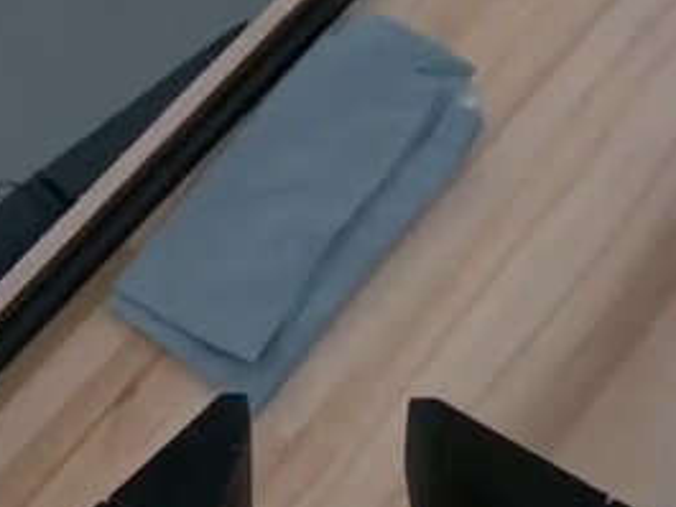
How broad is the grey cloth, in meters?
0.121 meters.
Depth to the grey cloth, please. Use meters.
0.506 meters.
